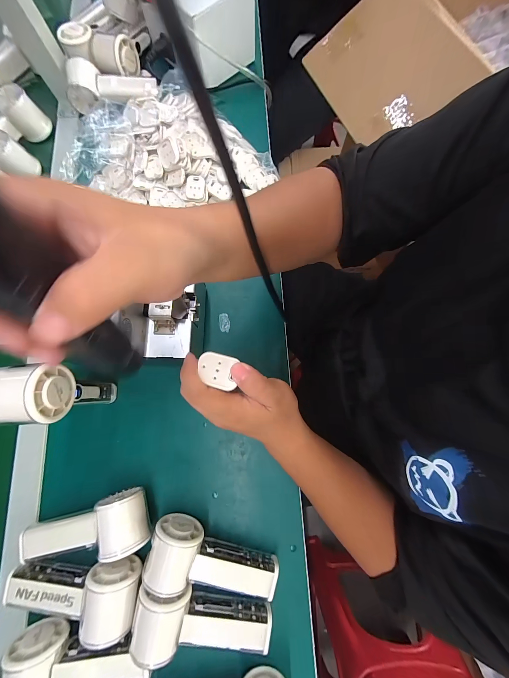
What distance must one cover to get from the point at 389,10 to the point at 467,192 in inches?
17.82

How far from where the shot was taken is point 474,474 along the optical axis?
173 millimetres

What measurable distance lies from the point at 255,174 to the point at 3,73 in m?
0.500

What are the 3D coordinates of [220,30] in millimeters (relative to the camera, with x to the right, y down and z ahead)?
(-54, -489, 398)

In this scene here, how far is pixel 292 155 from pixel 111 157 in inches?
22.25

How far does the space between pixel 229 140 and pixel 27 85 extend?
0.431m

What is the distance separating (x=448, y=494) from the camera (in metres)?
0.187

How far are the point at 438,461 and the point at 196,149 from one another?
52.0 cm

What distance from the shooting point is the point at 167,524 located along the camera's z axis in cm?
30.4

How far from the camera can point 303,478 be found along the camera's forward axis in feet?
0.917

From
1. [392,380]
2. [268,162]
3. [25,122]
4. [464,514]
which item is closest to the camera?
[464,514]

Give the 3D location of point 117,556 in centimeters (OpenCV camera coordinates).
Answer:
(-14.9, 23.7, 27.4)

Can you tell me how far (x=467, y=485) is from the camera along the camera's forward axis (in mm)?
175

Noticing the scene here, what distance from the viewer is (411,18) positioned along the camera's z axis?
1.260ft

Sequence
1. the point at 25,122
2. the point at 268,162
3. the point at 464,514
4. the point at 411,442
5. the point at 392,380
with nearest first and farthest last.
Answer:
1. the point at 464,514
2. the point at 411,442
3. the point at 392,380
4. the point at 268,162
5. the point at 25,122

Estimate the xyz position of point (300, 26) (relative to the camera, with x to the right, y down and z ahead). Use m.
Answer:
(0.118, -0.794, 0.639)

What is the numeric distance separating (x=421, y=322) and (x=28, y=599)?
51.6cm

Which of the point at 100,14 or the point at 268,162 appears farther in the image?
the point at 100,14

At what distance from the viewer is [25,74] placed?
0.473 m

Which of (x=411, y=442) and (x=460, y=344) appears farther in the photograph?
(x=411, y=442)

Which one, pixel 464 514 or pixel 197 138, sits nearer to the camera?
pixel 464 514

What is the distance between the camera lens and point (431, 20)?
374mm

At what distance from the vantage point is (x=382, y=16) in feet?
1.296
